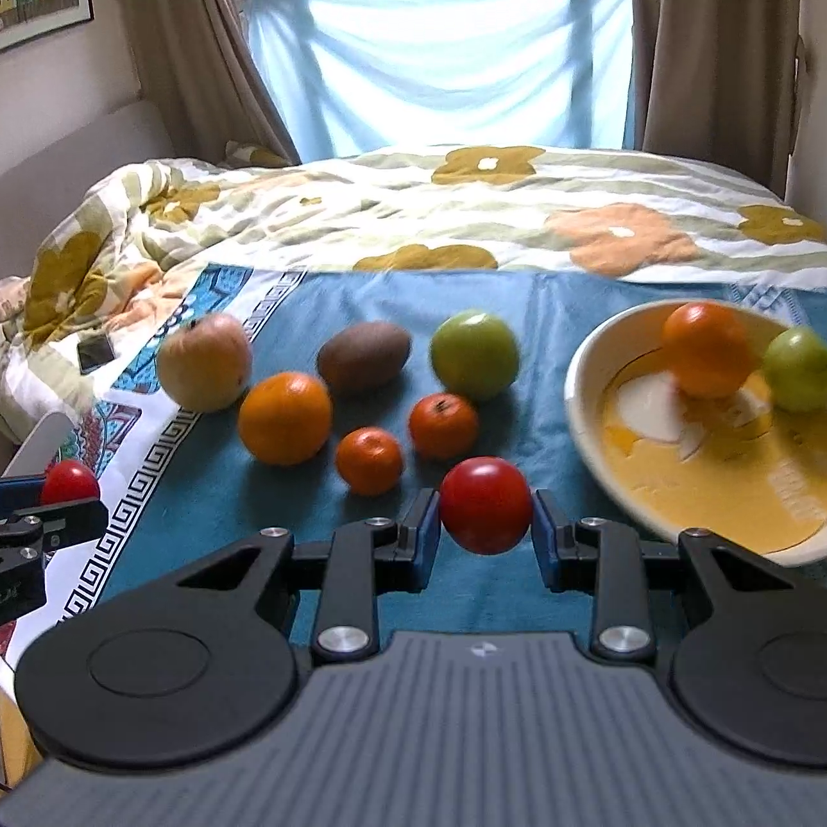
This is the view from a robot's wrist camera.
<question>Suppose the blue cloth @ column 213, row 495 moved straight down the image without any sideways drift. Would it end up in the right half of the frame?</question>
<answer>no</answer>
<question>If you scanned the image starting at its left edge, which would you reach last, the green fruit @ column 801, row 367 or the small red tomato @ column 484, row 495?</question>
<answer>the green fruit</answer>
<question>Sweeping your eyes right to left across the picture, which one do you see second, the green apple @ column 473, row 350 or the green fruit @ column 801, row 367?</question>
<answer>the green apple</answer>
